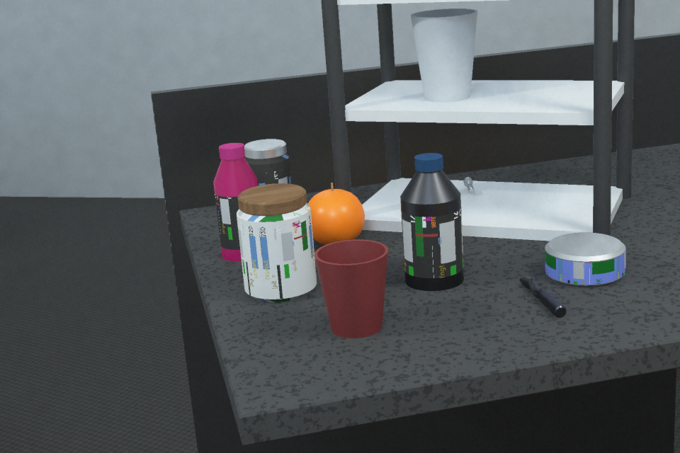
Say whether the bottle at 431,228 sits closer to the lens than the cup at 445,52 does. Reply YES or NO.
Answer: YES
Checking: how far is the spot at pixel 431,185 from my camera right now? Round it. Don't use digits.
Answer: one hundred nine centimetres
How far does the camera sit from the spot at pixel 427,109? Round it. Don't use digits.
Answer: one hundred twenty-five centimetres
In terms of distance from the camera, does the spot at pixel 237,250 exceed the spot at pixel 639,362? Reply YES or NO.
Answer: YES
